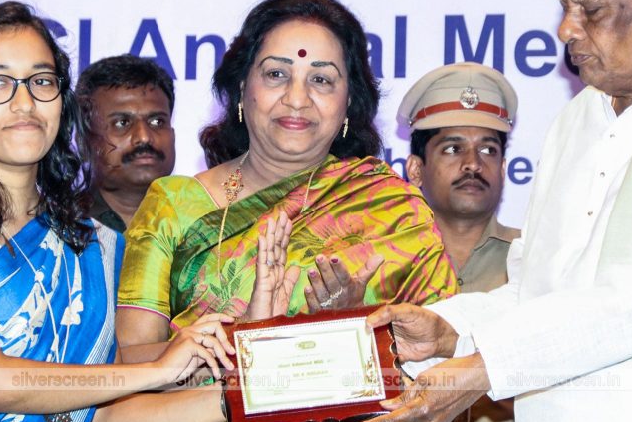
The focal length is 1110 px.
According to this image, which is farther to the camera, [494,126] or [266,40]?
[494,126]

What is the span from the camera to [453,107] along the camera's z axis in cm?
464

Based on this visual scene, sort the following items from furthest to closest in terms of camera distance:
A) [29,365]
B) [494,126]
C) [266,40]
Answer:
[494,126] → [266,40] → [29,365]

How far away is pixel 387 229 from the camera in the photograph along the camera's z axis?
3404mm

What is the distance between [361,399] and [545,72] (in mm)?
2518

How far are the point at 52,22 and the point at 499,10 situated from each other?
75.7 inches

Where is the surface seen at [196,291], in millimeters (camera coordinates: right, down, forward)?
(-352, 238, 3269)

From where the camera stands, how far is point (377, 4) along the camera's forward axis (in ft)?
16.2

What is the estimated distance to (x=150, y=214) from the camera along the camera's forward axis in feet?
11.1

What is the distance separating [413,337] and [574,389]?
56 cm

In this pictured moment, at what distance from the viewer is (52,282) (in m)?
2.95

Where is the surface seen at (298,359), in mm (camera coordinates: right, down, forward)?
(-43, 367, 2734)

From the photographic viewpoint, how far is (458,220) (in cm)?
466

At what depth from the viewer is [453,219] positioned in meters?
4.67

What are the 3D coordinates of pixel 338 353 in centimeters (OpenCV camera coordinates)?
(6, 35, 274)

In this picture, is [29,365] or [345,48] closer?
[29,365]

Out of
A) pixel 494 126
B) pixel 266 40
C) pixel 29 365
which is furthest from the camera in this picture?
pixel 494 126

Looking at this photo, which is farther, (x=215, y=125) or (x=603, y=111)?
(x=215, y=125)

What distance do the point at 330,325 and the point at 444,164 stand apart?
2.06 m

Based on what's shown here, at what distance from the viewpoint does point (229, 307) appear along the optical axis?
10.6 ft

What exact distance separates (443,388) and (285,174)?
115 cm

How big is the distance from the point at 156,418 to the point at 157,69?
7.28 ft

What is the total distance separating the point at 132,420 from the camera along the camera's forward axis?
311 cm
